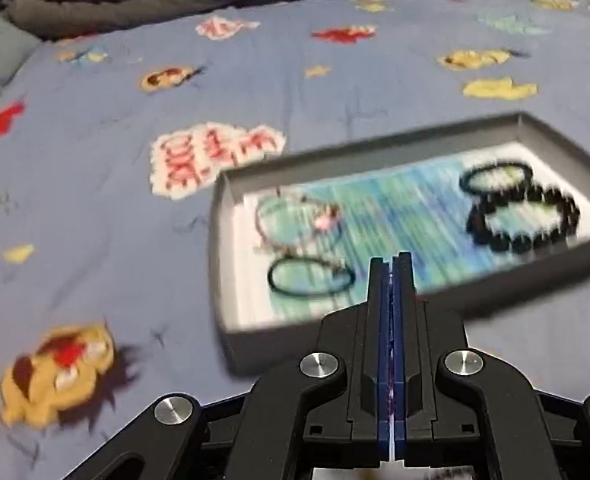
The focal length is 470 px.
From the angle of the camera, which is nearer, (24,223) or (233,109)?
(24,223)

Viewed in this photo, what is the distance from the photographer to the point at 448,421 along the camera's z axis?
7.3cm

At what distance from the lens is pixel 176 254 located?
360 mm

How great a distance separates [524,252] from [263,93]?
0.430 meters

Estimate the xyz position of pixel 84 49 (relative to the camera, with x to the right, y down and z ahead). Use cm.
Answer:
(-46.6, -37.0, 86.5)

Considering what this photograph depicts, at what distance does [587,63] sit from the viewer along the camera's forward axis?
573mm

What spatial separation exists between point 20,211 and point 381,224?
357 mm

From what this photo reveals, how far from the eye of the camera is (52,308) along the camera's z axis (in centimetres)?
32.0

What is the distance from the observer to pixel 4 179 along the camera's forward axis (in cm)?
47.4

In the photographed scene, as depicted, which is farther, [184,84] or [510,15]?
[510,15]

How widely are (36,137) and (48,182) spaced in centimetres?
14.6

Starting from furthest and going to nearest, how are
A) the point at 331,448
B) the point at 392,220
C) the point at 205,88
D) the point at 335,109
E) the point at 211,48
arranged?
the point at 211,48 > the point at 205,88 > the point at 335,109 > the point at 392,220 > the point at 331,448

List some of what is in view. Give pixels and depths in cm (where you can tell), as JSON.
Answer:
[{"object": "pinkish bracelet", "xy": [302, 221]}, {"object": "grey tray", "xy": [241, 339], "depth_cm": 25.0}, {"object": "thin black band", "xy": [309, 278]}]

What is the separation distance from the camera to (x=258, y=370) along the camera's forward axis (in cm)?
26.5

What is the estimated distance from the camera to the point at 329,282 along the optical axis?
31.4 cm

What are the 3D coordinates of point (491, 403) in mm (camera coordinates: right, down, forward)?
(31, 28, 70)

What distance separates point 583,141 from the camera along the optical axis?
400 millimetres

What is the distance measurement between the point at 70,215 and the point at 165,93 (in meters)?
0.309
